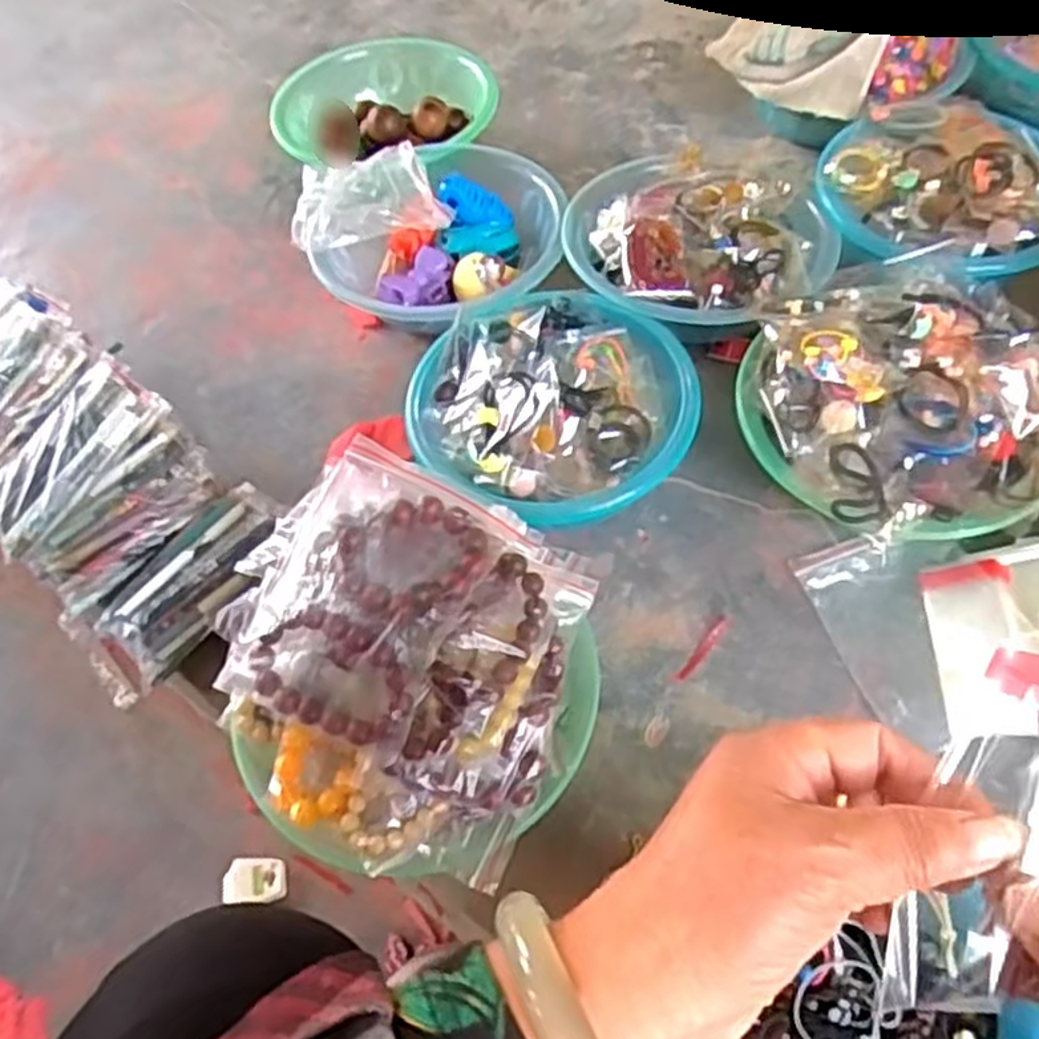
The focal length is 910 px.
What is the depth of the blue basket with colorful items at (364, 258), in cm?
85.9
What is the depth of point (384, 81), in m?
0.95
